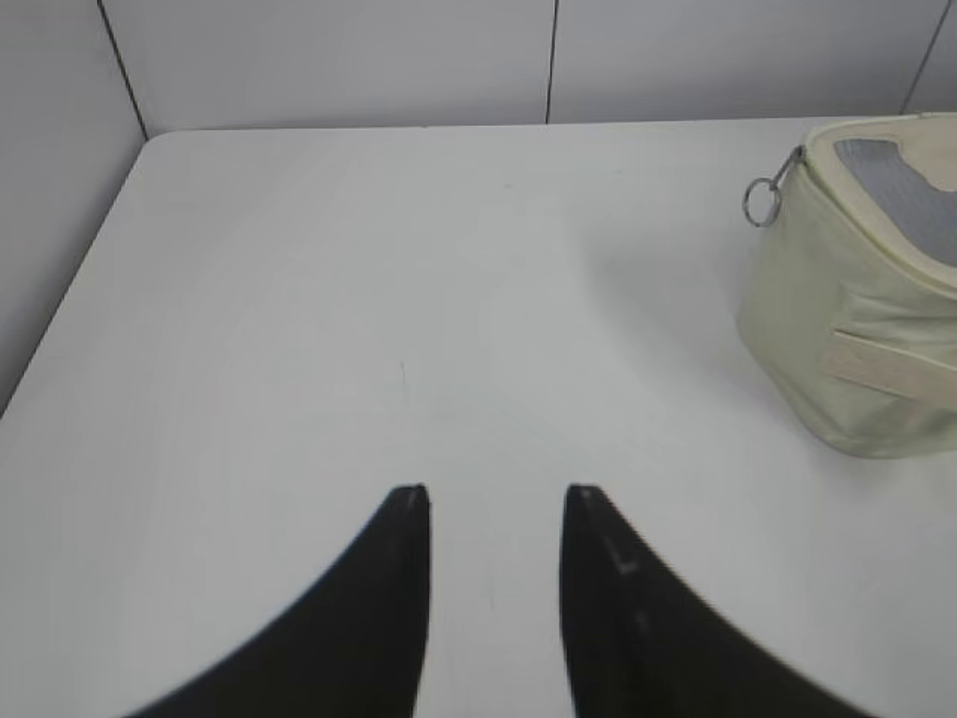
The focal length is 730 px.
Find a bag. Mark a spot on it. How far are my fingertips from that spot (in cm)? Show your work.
Where the fingertips would meet: at (496, 536), depth ≈ 12.0 cm
Bag: at (859, 301), depth ≈ 37.4 cm
Forward = object depth - fingertip depth = 37.4 - 12.0 = 25.4 cm
Right of the fingertips ≈ 18.8 cm
Down from the fingertips ≈ -5.1 cm
Total distance = √(forward² + right² + down²) = √(25.4² + 18.8² + (-5.1)²) = 32.0 cm
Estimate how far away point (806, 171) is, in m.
0.403
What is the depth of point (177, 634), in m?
0.362
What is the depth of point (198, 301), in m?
0.529
